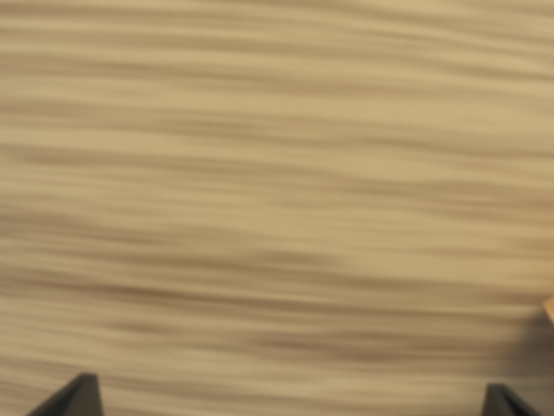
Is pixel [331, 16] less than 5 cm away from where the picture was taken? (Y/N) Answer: N
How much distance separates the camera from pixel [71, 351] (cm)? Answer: 10.5 cm
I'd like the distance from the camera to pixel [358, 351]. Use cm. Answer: 10.3 cm
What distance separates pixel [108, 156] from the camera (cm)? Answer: 9.2 cm
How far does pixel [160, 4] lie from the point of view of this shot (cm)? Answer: 8.4 cm
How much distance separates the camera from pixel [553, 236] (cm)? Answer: 9.4 cm
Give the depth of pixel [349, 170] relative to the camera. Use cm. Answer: 9.2 cm
